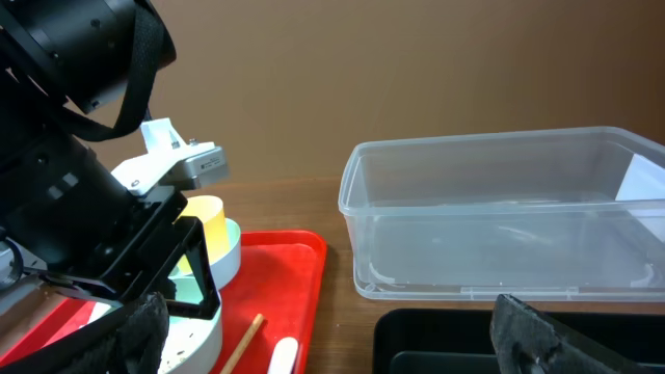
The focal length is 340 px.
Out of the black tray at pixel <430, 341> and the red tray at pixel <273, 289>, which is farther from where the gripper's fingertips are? The red tray.
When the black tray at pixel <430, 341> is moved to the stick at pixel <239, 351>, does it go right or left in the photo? Left.
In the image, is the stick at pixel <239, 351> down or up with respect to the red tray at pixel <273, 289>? Down.
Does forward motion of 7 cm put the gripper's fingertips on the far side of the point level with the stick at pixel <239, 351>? No.
